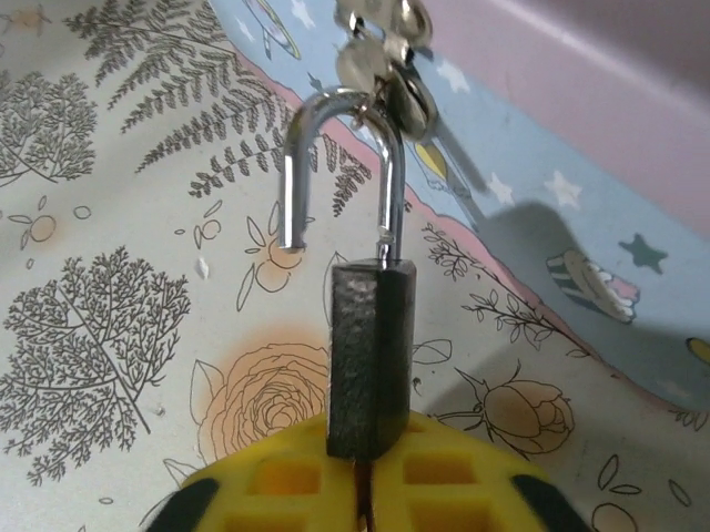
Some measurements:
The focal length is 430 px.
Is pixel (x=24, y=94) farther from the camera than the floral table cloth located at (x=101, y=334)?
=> yes
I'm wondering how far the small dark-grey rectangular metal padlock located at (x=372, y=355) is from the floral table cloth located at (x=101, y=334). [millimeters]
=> About 91mm, straight-line.
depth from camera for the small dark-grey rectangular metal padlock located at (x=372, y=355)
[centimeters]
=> Looks like 6.8cm.
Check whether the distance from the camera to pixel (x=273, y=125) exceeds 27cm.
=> no
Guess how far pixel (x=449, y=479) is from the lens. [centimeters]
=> Depth: 7.3cm.
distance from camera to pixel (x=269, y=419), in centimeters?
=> Maybe 10.6cm.
